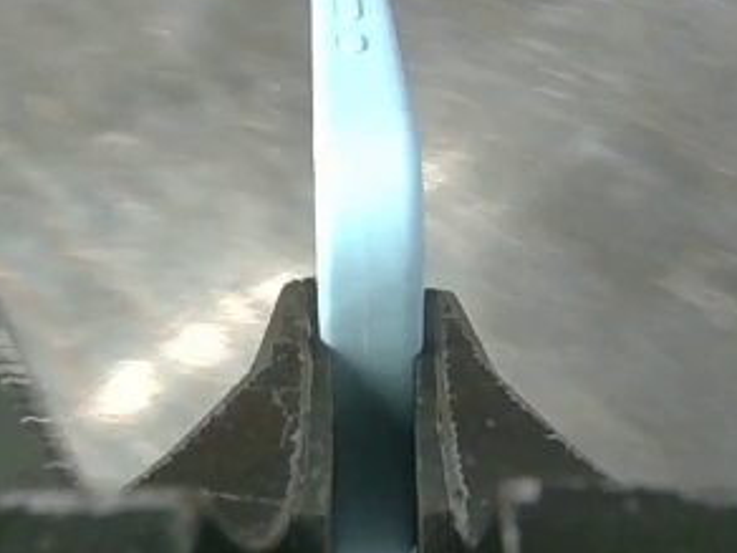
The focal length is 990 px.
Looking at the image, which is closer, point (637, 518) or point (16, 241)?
point (637, 518)

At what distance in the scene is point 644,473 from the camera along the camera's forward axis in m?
0.359

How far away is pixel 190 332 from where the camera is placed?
40.7 cm

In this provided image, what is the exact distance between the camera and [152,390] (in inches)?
16.09

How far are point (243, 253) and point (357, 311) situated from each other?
30.0 cm

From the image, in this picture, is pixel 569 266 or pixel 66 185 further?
pixel 66 185

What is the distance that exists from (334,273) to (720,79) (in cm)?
30.0

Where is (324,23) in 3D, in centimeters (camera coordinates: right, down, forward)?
(-0.6, -3.5, 13.5)

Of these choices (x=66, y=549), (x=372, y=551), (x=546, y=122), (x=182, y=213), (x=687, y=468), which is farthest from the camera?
(x=182, y=213)

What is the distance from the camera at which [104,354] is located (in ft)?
1.363

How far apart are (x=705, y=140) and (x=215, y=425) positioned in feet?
1.017

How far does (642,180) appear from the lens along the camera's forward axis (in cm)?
36.9

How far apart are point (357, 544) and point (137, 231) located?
31.8cm

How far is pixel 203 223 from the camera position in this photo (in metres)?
0.411

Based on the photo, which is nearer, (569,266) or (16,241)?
(569,266)

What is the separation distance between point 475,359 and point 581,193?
27.2 cm

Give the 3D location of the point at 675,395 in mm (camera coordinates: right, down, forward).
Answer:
(111, 42, 359)

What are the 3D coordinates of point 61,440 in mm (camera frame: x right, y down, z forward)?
(-125, 66, 416)

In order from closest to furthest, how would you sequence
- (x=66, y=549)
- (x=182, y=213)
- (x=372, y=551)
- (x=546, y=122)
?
(x=66, y=549) → (x=372, y=551) → (x=546, y=122) → (x=182, y=213)

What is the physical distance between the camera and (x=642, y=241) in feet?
1.202

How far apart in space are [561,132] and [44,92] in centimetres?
22.8

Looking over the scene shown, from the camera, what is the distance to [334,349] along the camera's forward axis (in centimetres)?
11.3

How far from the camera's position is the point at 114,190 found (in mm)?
422
